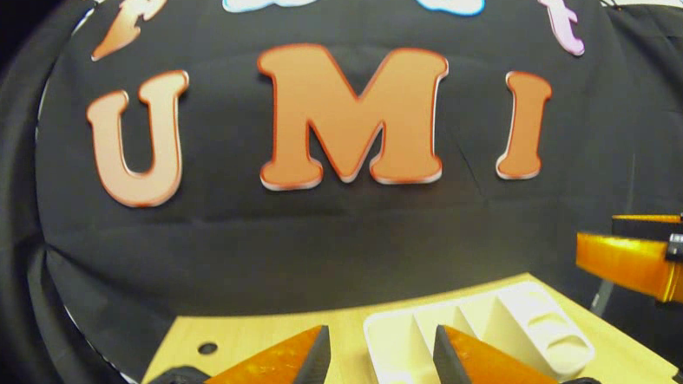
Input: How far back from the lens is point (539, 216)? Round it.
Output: around 26 inches
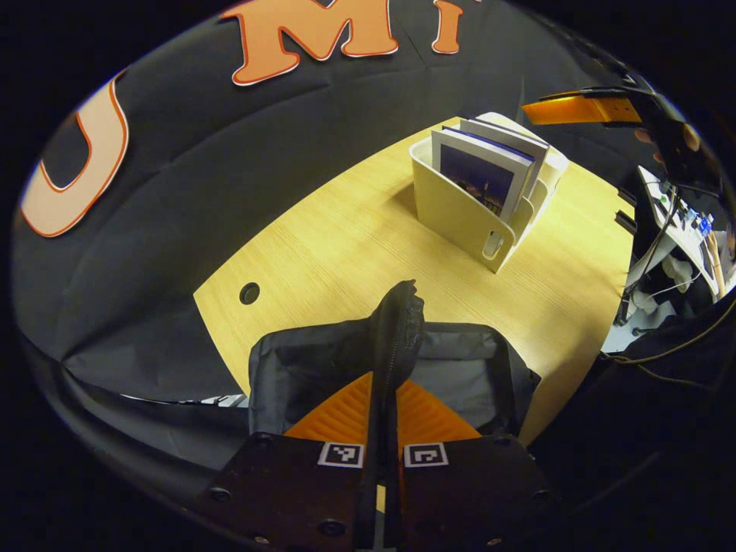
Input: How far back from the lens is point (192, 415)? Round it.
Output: around 22 inches
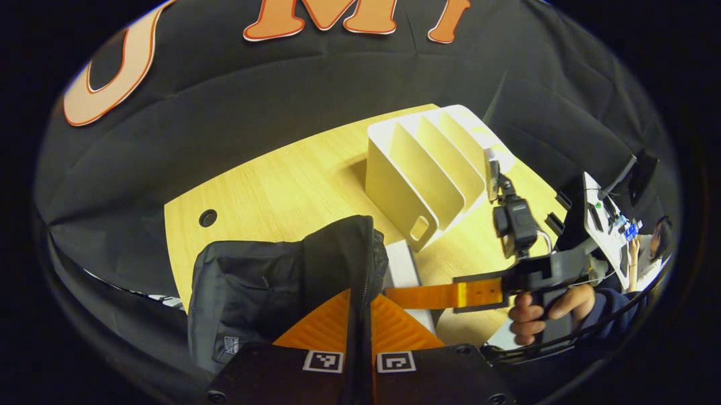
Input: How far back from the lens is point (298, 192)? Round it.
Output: around 21 inches
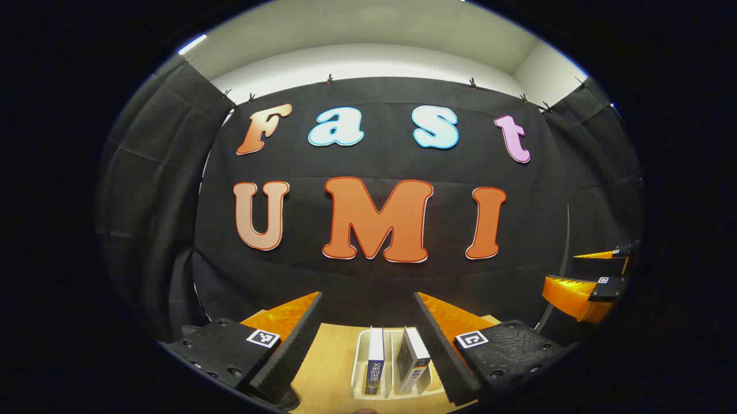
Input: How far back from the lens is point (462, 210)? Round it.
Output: around 25 inches
